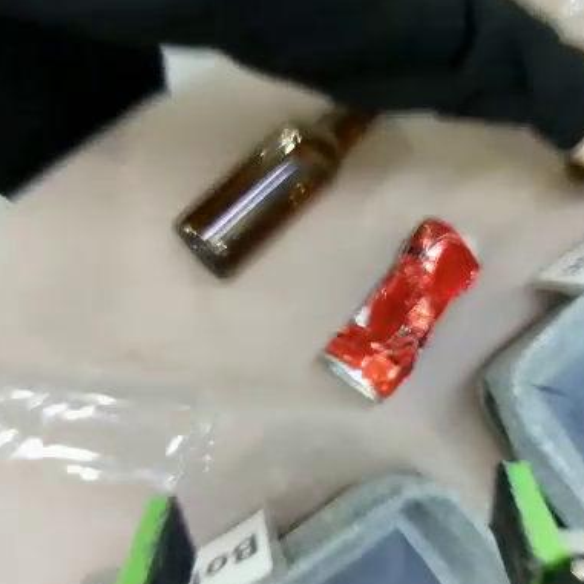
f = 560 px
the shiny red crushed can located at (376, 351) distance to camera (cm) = 33
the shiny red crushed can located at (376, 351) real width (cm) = 4
